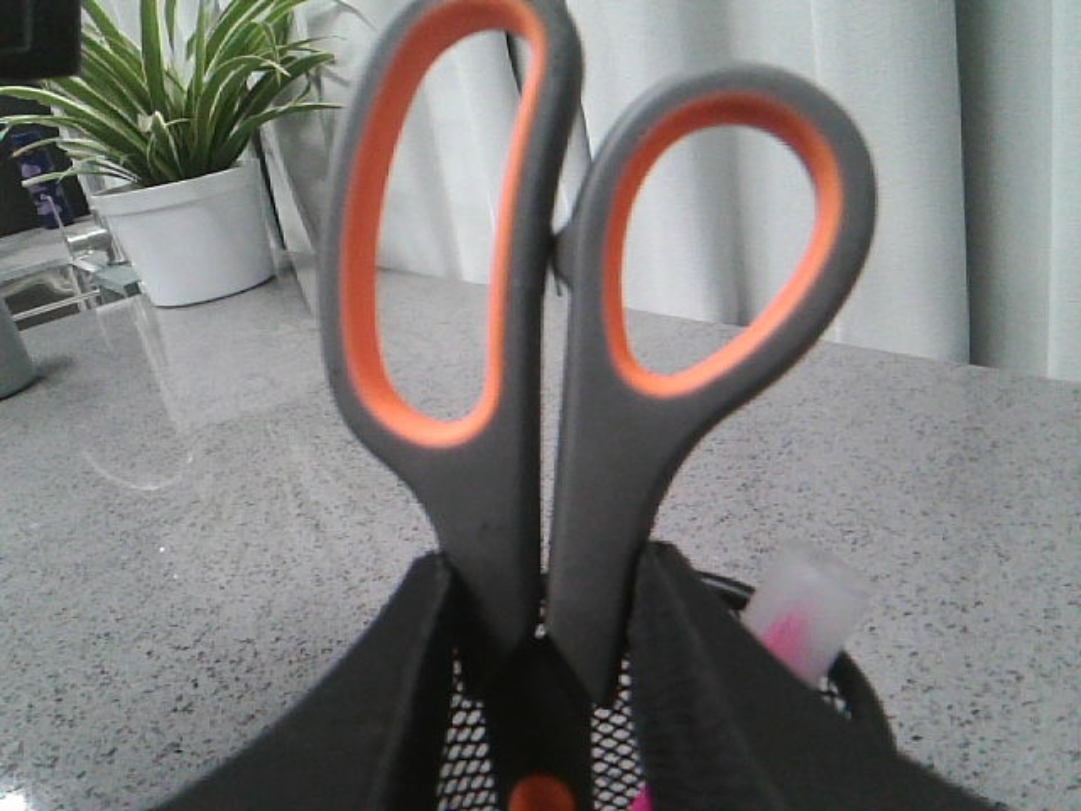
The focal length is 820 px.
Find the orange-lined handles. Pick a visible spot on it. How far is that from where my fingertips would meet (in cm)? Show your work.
Where the fingertips would meet: pixel (551, 612), depth: about 11.7 cm
Orange-lined handles: pixel (505, 423), depth: about 9.7 cm
Forward = object depth - fingertip depth = 9.7 - 11.7 = -2.0 cm
Right of the fingertips: about -0.6 cm
Down from the fingertips: about -2.8 cm
Distance = sqrt(forward^2 + right^2 + down^2) = sqrt((-2.0)^2 + (-0.6)^2 + (-2.8)^2) = 3.5 cm
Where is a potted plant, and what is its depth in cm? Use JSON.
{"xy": [184, 185], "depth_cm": 85.2}
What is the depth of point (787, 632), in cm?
12.5
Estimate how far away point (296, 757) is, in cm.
6.8
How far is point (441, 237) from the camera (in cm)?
82.6
